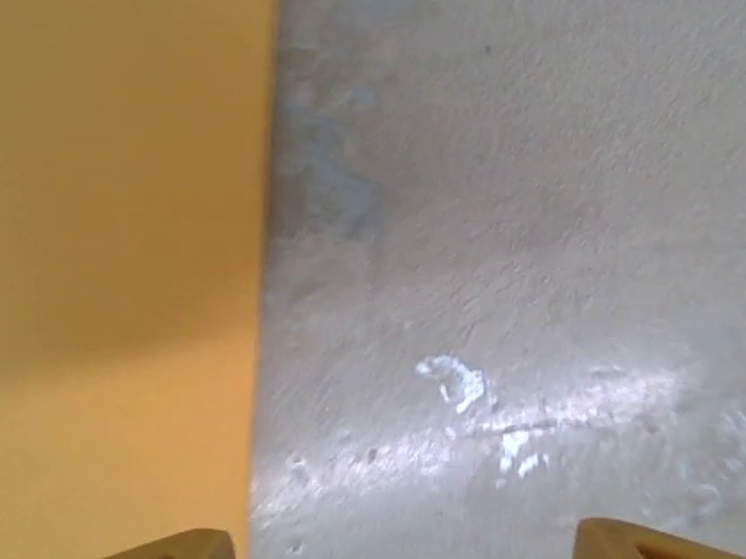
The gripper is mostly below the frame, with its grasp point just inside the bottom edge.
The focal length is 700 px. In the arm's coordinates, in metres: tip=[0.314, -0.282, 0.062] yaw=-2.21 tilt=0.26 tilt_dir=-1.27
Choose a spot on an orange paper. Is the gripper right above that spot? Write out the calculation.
Orange paper: pixel (52, 40)
Going straight down, the gripper lands at: (360, 412)
Error right in the image ≈ -0.051 m
Error up in the image ≈ 0.070 m
Image right, in the arm's axes = (cos(yaw), sin(yaw)) = (cos(-2.21), sin(-2.21)) = (-0.597, -0.803)
Image up, in the arm's axes = (-sin(yaw), cos(yaw)) = (0.803, -0.597)
Move = error right * image right + error up * image up = -0.051 * (-0.597, -0.803) + 0.070 * (0.803, -0.597) = (0.087, -0.001) m
Target = tip + move = (0.314, -0.282) + (0.087, -0.001) = (0.401, -0.283) m
Length of the move = sqrt(0.087^2 + (-0.001)^2) = 0.087 m
Lined up (within 0.02 m)? 0.087 >= 0.02, so no
